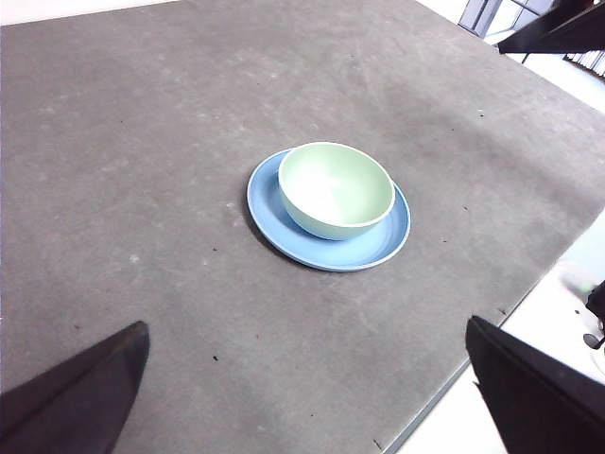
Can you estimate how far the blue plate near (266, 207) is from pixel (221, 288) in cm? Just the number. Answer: 12.0
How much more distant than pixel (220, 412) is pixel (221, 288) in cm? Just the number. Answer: 7.5
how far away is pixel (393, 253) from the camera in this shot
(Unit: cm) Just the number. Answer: 47.9
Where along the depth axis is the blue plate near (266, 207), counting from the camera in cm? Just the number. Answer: 50.8
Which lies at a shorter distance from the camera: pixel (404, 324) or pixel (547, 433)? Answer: pixel (547, 433)
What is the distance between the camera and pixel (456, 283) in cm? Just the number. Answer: 50.4
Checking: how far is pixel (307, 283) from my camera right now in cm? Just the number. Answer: 46.0
